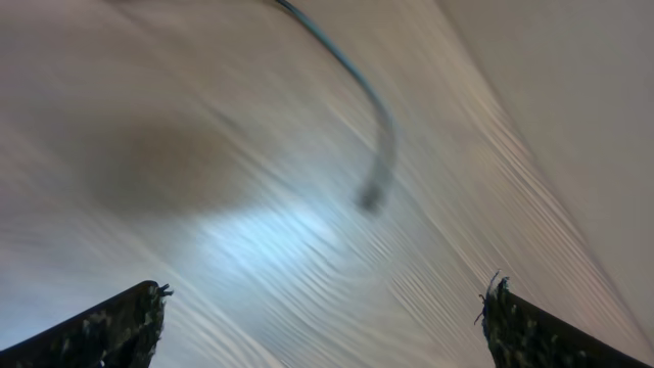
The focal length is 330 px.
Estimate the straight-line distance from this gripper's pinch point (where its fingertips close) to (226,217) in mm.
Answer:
215

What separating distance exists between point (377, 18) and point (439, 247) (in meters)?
0.253

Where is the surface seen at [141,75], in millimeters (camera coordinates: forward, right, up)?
(264, -150, 88)

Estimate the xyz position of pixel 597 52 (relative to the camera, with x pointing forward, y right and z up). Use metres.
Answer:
(0.289, 0.237, 0.116)

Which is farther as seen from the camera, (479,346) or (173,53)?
(479,346)

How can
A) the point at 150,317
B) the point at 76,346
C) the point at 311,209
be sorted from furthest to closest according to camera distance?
the point at 311,209 → the point at 150,317 → the point at 76,346

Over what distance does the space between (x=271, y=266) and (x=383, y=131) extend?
17.4 cm

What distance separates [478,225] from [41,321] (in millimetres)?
423

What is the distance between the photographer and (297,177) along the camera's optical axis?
0.312m

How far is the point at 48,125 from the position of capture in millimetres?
245

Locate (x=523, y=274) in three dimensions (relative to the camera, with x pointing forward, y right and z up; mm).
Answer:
(420, 250, -114)

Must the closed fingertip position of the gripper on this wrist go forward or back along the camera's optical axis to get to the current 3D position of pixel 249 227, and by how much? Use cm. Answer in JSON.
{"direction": "forward", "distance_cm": 20.4}

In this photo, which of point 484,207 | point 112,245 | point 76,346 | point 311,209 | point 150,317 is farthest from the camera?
point 484,207

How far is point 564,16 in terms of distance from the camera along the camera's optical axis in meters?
0.287

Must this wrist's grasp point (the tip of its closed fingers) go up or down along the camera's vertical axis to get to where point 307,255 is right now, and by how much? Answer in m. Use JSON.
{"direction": "down", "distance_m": 0.033}

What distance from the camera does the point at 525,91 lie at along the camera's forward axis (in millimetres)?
366

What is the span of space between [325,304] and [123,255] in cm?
18.4

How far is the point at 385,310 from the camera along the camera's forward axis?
351 millimetres

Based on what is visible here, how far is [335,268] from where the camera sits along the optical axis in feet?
1.081

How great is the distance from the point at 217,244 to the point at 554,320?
0.866ft

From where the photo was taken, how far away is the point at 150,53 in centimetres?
26.6

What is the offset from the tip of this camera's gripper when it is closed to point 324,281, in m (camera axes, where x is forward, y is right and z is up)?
(0.231, -0.003, -0.061)

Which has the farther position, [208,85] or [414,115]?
[414,115]

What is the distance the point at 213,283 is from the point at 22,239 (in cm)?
14.1

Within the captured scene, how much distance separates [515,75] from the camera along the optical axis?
0.361m

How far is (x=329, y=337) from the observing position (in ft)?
1.084

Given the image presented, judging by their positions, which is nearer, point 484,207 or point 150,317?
point 150,317
